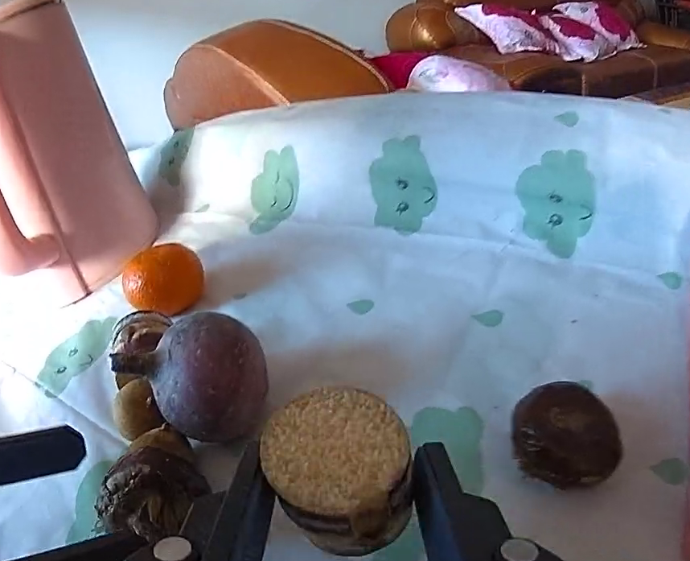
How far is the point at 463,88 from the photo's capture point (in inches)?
48.10

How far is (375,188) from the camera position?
11.97 inches

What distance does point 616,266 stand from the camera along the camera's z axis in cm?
22.9

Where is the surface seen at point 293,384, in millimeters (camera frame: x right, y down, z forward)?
(-22, 44, 208)

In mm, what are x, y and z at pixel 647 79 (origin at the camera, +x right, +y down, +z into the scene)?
(1600, -1114, 2120)

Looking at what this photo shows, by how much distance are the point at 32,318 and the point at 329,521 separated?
0.316 metres

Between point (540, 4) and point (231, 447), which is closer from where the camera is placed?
point (231, 447)

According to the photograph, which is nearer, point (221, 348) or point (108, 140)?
point (221, 348)

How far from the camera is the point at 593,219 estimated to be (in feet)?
0.780

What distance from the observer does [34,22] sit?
0.244 m

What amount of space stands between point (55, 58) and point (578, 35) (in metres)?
2.616

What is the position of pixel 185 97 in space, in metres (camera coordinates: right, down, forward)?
(-0.567, -0.667, 1.631)

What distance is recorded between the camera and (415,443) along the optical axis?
0.172 metres

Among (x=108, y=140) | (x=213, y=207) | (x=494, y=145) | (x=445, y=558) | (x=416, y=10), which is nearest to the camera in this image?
(x=445, y=558)

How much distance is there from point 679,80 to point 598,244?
3.015 m

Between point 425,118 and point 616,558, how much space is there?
255mm

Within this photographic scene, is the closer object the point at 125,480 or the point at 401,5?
the point at 125,480

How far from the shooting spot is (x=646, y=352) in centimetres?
18.1

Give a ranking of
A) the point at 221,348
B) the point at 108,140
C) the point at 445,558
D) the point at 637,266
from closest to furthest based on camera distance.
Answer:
the point at 445,558, the point at 221,348, the point at 637,266, the point at 108,140

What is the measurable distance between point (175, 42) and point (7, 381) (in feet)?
7.196

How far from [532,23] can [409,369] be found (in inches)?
96.67

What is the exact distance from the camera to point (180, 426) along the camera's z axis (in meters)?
0.169

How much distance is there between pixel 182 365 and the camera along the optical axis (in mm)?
168
